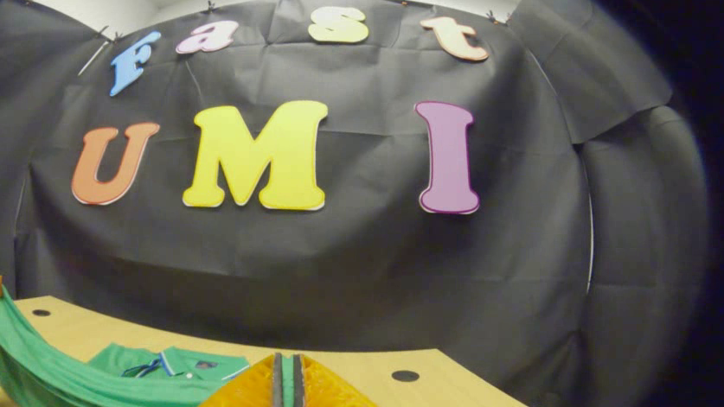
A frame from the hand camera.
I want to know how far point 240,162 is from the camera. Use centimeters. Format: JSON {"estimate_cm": 60.0}
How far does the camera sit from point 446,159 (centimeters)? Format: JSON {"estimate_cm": 62.5}
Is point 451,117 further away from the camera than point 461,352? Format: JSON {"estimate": true}
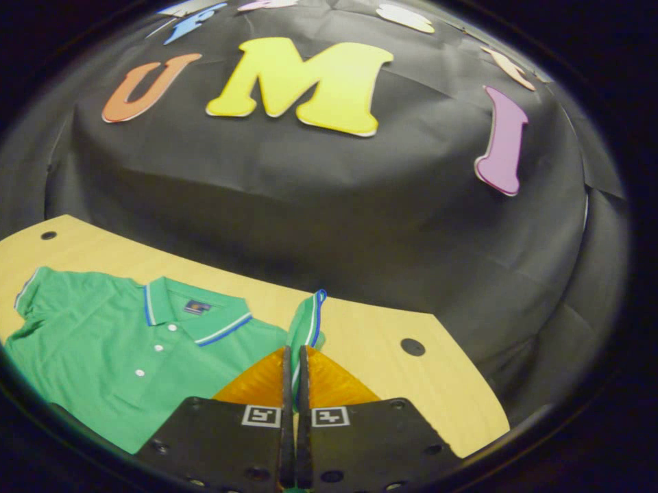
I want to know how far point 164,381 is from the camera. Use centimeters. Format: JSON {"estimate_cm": 13.3}
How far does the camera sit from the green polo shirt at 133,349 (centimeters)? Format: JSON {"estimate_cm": 14.5}
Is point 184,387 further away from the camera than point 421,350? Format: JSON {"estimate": false}
